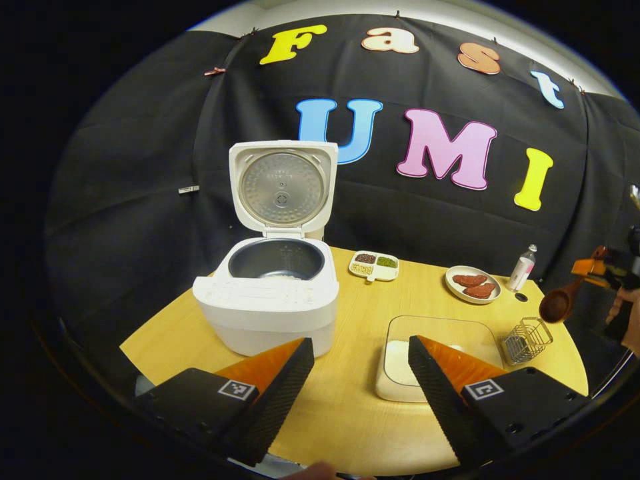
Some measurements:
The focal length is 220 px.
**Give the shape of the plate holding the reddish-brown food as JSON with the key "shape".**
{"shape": "round"}

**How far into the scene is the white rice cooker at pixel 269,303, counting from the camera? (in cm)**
26.0

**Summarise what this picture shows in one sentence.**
A gripper faces a wooden table holding an open white rice cooker, a clear-sided container, a plate of reddish-brown food, a divided tray, a bottle and a wire basket, with colourful letters on a black curtain behind.

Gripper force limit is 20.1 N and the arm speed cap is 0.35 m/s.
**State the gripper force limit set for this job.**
The gripper force limit is 20.1 N.

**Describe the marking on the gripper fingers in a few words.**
Small black-and-white square markers

